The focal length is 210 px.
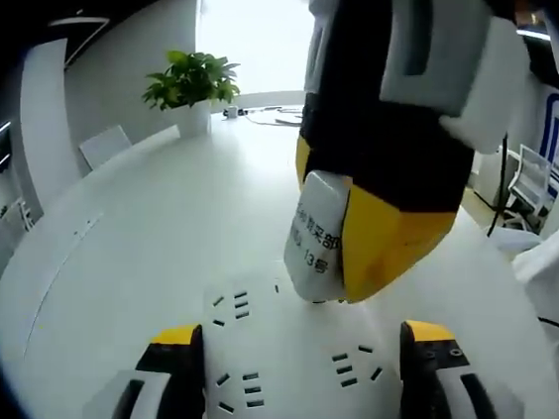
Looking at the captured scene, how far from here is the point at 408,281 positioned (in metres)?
0.132

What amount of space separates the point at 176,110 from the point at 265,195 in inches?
24.11

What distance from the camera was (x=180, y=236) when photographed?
7.96 inches

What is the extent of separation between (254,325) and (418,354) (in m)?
0.077

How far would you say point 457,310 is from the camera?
0.100 metres

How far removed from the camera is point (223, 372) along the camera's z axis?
0.069m

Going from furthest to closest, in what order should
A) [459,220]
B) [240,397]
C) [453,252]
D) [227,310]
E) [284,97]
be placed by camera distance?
[284,97], [459,220], [453,252], [227,310], [240,397]

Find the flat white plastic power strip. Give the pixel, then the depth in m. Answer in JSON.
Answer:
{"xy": [297, 376], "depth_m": 0.066}

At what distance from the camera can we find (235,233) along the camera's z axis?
0.654 ft

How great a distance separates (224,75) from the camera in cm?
64.7

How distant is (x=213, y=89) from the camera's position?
605 millimetres

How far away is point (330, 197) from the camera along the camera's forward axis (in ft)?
0.218

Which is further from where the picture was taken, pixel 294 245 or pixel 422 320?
pixel 422 320

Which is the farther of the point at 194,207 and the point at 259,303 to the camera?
the point at 194,207

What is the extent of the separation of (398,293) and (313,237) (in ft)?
0.347

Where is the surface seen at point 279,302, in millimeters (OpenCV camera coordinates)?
(-1, 46, 98)

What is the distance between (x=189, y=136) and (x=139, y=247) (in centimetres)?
61.7

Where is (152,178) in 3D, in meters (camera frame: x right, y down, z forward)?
(-0.260, -0.068, 0.368)
